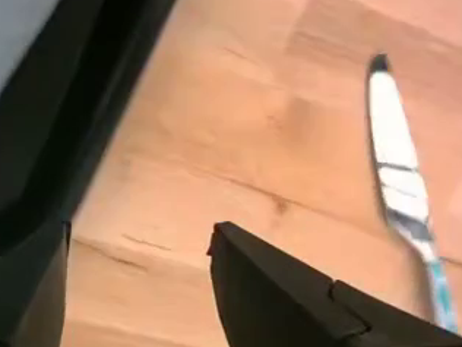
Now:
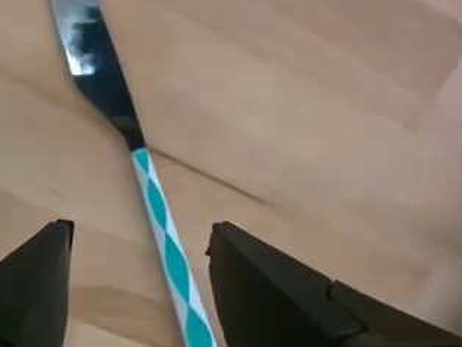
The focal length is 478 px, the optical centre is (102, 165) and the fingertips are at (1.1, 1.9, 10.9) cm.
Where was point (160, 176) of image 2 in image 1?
[447, 278]
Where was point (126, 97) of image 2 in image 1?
[425, 220]
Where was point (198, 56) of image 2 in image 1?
out of view
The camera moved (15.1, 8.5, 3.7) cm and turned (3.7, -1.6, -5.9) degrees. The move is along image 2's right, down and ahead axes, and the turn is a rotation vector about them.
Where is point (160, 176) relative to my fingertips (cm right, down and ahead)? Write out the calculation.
Same point in image 1: (447, 278)
Lens distortion: small
Corrected for the turn = (447, 278) rotated by (-3.7, 1.6, 5.9) degrees = (459, 351)
Shift in x = 459 - 160 = 299 px
Pixels from centre = 459 - 102 = 357 px
Depth = (focal length * move right - pixels from centre * move ahead) / shift = (478 * 15.1 - 357 * 3.7) / 299 = (7217.8 - 1320.9) / 299 = 5896.9 / 299 = 19.7 cm
Right of the camera = (x - centre x) * depth / focal length = (160 - 102) * 19.7 / 478 = 2.4 cm
Down from the camera = (y - centre y) * depth / focal length = (176 - 165) * 19.7 / 478 = 0.5 cm
From the fingertips = (right, down, depth) - fingertips = (2.4, 0.5, 19.7) - (1.1, 1.9, 10.9) = (1.3, -1.4, 8.8) cm
If I closed now, would that point be between the fingertips? no
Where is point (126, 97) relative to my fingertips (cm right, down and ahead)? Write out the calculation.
Same point in image 1: (425, 220)
Lens distortion: small
Corrected for the turn = (425, 220) rotated by (-3.7, 1.6, 5.9) degrees = (440, 288)
Shift in x = 440 - 126 = 314 px
Pixels from centre = 440 - 102 = 338 px
Depth = (focal length * move right - pixels from centre * move ahead) / shift = (478 * 15.1 - 338 * 3.7) / 314 = (7217.8 - 1250.6) / 314 = 5967.2 / 314 = 19.0 cm
Right of the camera = (x - centre x) * depth / focal length = (126 - 102) * 19.0 / 478 = 1.0 cm
Down from the camera = (y - centre y) * depth / focal length = (97 - 165) * 19.0 / 478 = -2.7 cm
From the fingertips = (right, down, depth) - fingertips = (1.0, -2.7, 19.0) - (1.1, 1.9, 10.9) = (-0.1, -4.6, 8.1) cm
If I closed now, would that point be between the fingertips? no
